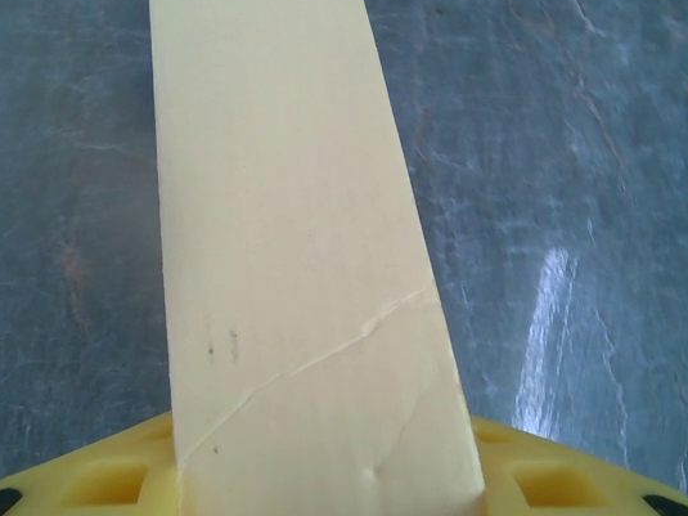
1. Give me the range from the camera to the box at (289,261). [cm] Use a full sentence.
The depth of the box at (289,261) is 7.6 cm.
2. How far away from the viewer does the spot at pixel (621,32) sit (cm)? Use a full sentence.
In this image, the depth of the spot at pixel (621,32) is roughly 29.8 cm.
3. Distance from camera to the spot at pixel (325,489): does it exceed 10 cm? Yes or no?
No.
